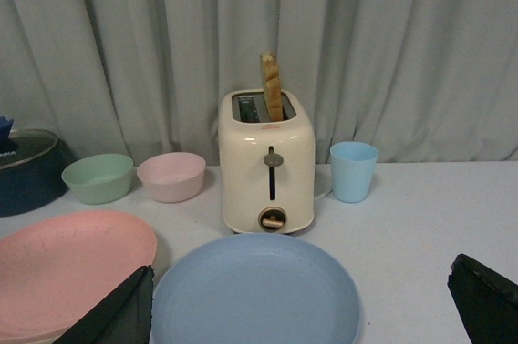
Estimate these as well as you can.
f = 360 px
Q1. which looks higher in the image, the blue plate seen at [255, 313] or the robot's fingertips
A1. The robot's fingertips

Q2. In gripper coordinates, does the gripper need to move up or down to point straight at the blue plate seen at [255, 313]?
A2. down

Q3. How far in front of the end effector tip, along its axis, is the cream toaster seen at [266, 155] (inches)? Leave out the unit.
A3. 12.9

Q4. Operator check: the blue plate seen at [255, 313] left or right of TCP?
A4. left

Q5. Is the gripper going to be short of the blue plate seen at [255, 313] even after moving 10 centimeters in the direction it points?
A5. Yes

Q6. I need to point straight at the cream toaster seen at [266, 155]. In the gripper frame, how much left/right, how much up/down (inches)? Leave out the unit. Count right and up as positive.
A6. 0.1, -4.7

